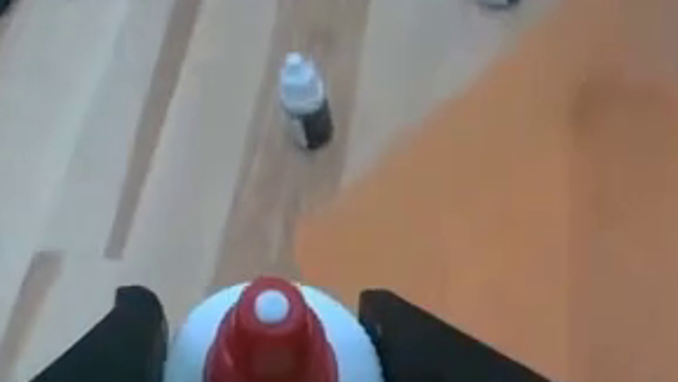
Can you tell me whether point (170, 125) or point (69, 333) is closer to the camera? Point (69, 333).
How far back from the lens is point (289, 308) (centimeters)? 8.1 centimeters.
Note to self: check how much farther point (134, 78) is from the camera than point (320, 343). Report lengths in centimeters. 29.5 centimeters.
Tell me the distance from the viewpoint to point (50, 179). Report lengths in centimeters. 34.8 centimeters.
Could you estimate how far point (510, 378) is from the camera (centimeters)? 8.1 centimeters.
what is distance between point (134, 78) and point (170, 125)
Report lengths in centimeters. 4.2 centimeters.
